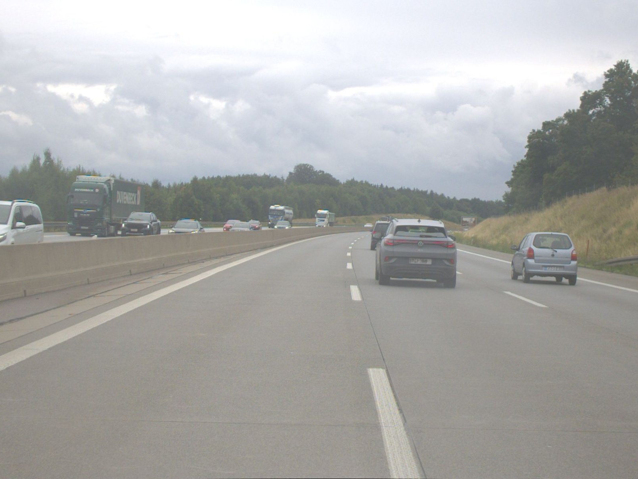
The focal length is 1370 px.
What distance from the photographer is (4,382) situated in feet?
40.2

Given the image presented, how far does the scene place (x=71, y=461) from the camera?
8522 mm

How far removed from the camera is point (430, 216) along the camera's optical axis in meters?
30.8

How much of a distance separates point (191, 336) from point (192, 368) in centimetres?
360

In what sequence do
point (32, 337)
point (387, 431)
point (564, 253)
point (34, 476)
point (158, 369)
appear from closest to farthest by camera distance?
point (34, 476) → point (387, 431) → point (158, 369) → point (32, 337) → point (564, 253)

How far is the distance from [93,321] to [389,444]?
10.1m

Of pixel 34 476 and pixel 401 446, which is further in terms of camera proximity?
pixel 401 446

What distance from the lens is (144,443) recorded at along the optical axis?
9175 mm

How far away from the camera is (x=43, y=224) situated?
38.5 m

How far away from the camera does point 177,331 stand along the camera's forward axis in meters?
17.8

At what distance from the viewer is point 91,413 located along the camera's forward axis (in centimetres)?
1045

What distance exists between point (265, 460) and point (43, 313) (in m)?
12.7

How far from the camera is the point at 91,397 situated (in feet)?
37.1

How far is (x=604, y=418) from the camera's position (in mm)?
10802

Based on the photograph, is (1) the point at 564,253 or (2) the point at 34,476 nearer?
(2) the point at 34,476

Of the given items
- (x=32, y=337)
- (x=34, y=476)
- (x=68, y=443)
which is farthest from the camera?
(x=32, y=337)

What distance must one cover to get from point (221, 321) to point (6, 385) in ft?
24.9

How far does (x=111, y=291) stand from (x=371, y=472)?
1865 cm

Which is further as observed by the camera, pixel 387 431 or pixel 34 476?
pixel 387 431

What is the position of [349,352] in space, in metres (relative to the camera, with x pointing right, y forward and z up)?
(0.34, 15.56, -1.28)

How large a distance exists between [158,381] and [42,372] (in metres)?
1.23

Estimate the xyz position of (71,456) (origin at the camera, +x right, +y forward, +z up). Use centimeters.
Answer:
(-155, 858, -135)

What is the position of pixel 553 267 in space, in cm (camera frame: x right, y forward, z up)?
(624, 3631, -74)
